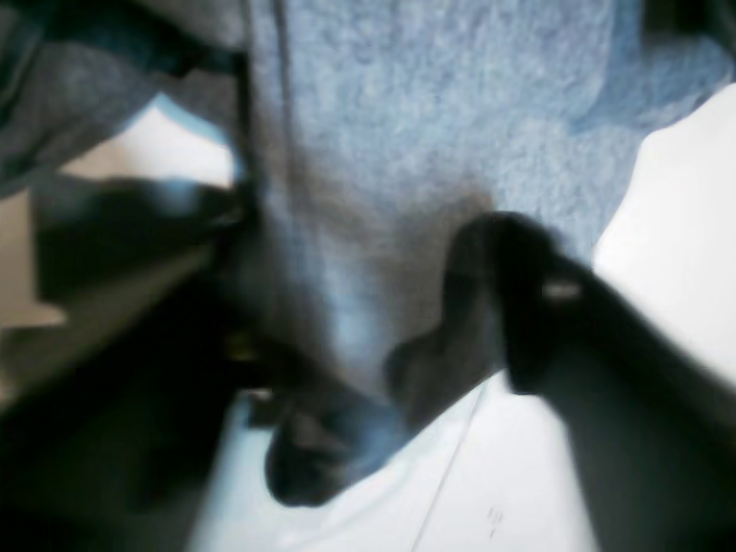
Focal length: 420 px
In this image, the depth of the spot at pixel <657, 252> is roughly 15.5 centimetres.
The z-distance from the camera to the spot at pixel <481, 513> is 16.6 centimetres.
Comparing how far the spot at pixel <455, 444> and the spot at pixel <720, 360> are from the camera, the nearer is the spot at pixel <455, 444>.
